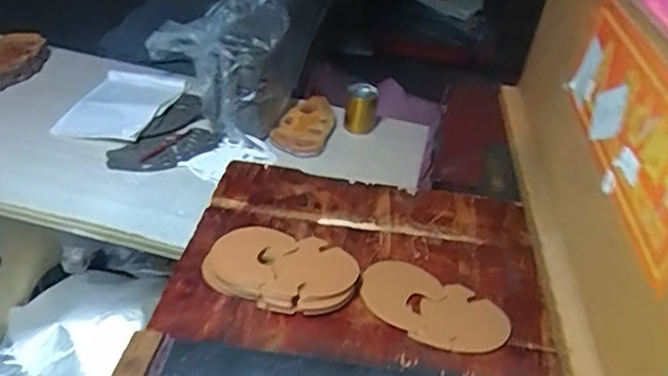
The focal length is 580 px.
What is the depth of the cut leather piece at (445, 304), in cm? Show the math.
Opposite edges: (361, 277), (508, 338)
True size ≈ 19.2 cm
Apparent size = sqrt((508 - 361)^2 + (338 - 277)^2) = 159 px
Distance = focal length * true size / apparent size = 580 * 19.2 / 159 = 70.0 cm
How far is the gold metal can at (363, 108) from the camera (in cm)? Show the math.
Opposite edges: (363, 82), (359, 134)
True size ≈ 11.9 cm
Apparent size = sqrt((363 - 359)^2 + (134 - 82)^2) = 52 px
Distance = focal length * true size / apparent size = 580 * 11.9 / 52 = 132.7 cm
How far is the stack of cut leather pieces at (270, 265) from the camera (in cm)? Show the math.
Opposite edges: (203, 260), (354, 290)
True size ≈ 19.1 cm
Apparent size = sqrt((354 - 203)^2 + (290 - 260)^2) = 154 px
Distance = focal length * true size / apparent size = 580 * 19.1 / 154 = 71.9 cm
